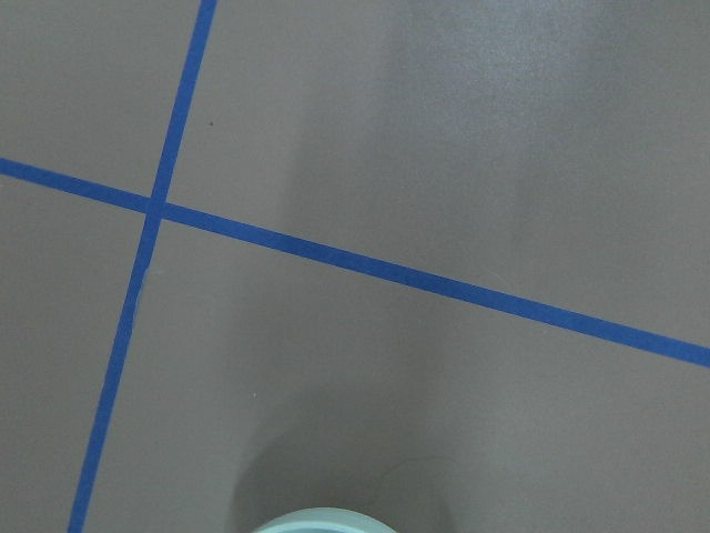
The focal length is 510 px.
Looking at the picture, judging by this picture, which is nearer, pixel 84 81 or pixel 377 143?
pixel 377 143

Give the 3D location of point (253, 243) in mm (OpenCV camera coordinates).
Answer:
(-60, -12, 301)

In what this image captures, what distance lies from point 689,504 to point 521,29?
0.897 feet

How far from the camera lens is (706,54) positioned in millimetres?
270

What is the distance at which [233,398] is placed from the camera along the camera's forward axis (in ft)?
0.996

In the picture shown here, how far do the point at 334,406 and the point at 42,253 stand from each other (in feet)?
0.670

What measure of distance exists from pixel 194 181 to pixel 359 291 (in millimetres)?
118

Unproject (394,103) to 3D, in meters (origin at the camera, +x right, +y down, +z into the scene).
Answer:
(0.022, -0.091, 0.290)

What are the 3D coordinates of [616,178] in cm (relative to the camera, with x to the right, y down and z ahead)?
(14.1, -4.7, 27.6)

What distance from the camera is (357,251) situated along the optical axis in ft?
0.964

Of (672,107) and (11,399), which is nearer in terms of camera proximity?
(672,107)

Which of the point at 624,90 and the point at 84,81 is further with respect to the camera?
the point at 84,81

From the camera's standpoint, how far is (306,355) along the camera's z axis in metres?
0.298

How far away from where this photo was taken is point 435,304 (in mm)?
289

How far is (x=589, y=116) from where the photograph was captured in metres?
0.278

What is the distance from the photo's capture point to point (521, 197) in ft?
0.927

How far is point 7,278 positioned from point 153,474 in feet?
0.504

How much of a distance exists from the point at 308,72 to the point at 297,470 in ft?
0.759

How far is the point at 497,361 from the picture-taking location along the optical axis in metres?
0.285

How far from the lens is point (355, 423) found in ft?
0.967

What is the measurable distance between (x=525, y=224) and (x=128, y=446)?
270mm
